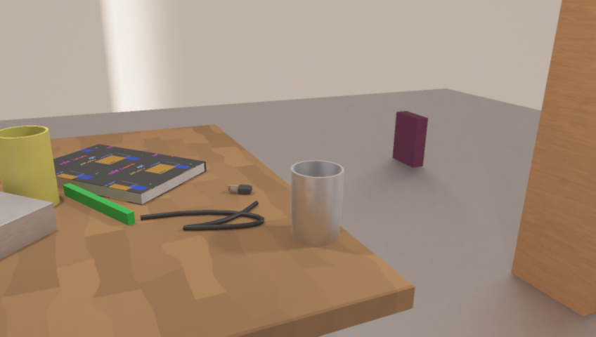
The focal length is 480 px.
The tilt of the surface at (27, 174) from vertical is 0°.
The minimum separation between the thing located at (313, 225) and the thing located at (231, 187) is 0.13 m.
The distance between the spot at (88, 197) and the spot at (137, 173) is 0.10 m.
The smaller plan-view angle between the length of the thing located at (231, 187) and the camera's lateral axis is 6°.
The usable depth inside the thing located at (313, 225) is 0.09 m.
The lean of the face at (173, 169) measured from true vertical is 90°.
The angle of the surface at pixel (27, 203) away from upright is 90°.
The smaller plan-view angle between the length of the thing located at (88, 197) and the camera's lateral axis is 38°.
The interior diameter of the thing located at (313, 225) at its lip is 0.06 m.
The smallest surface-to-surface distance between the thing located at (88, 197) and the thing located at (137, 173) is 0.01 m.
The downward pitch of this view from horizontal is 19°.
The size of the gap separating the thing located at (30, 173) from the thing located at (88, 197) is 0.01 m.
